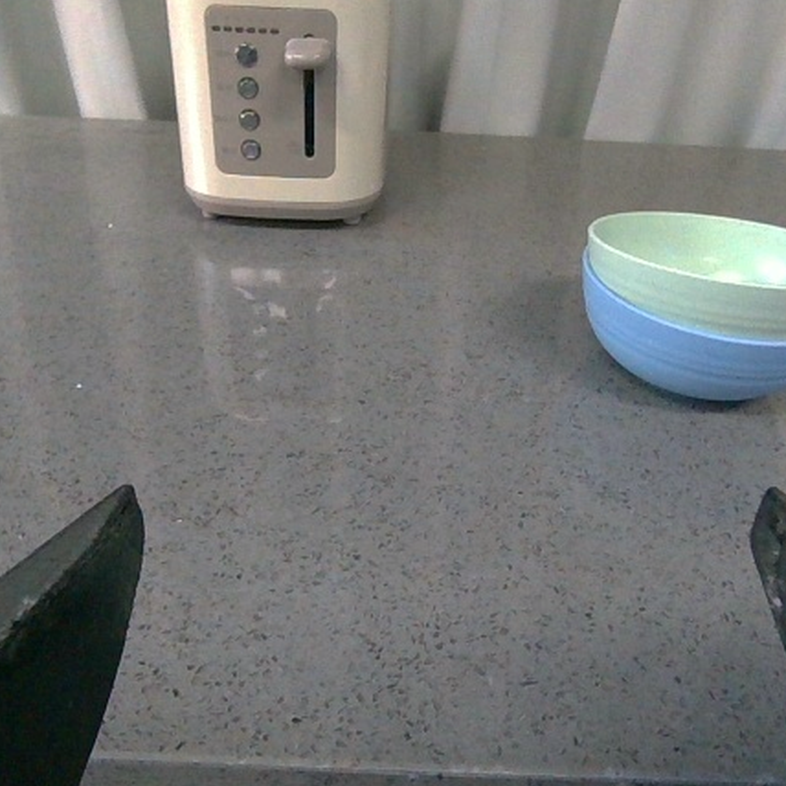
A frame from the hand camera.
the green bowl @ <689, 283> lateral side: right
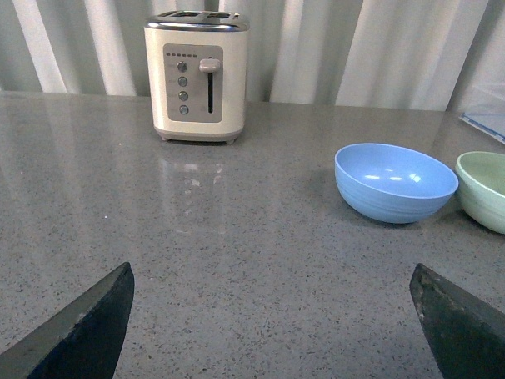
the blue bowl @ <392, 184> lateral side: right
